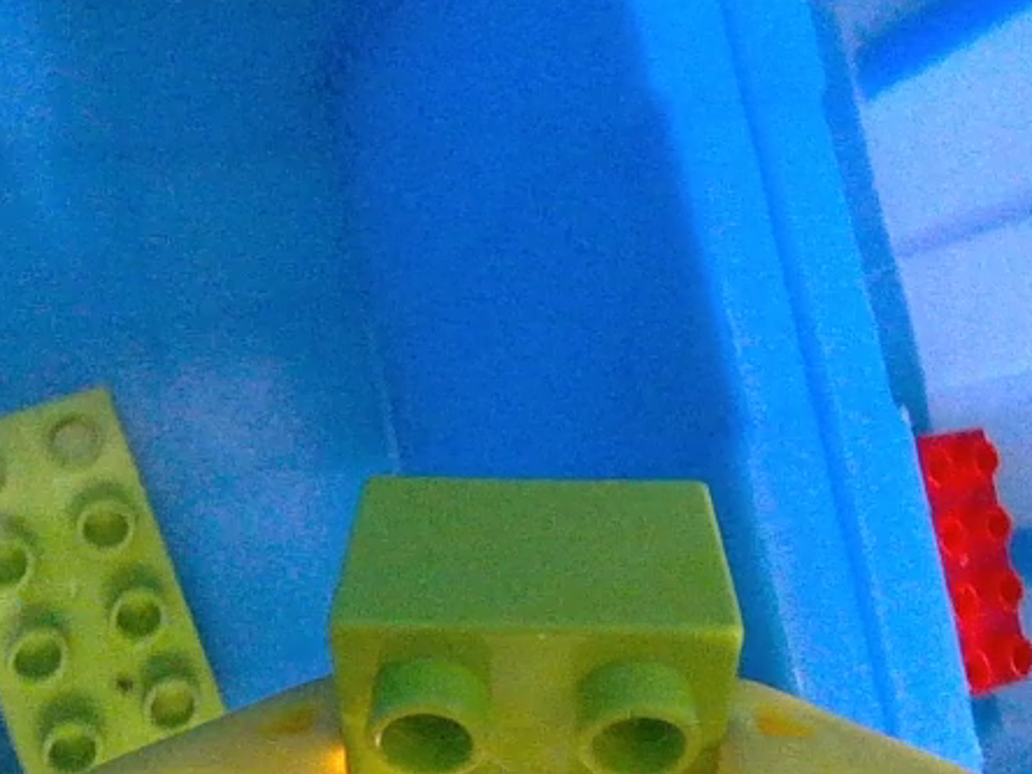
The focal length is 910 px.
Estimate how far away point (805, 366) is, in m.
0.094
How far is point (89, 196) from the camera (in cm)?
16.6
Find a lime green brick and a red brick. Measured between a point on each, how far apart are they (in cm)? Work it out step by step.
Lime green brick: at (535, 638), depth ≈ 6.8 cm
Red brick: at (975, 554), depth ≈ 22.0 cm
Gap across the image ≈ 11.2 cm
Depth gap = 22.0 − 6.8 = 15.2 cm
Total distance = √(gap across the image² + depth gap²) = √(11.2² + 15.2²) = 18.9 cm
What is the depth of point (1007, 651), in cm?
21.9
